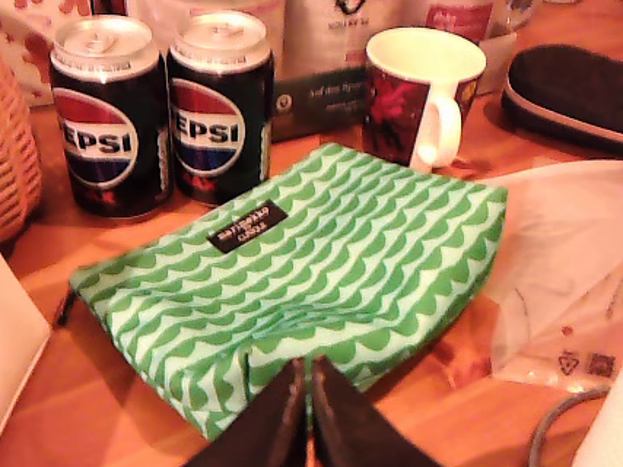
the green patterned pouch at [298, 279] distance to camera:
15 inches.
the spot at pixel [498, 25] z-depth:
22 inches.
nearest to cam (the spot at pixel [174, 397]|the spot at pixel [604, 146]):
The spot at pixel [174, 397].
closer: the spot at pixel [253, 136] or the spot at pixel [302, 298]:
The spot at pixel [302, 298].
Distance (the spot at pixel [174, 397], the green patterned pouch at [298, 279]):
4 inches.
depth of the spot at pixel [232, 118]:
16 inches.
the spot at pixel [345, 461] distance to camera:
4 inches.
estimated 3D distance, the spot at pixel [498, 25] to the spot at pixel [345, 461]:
21 inches.
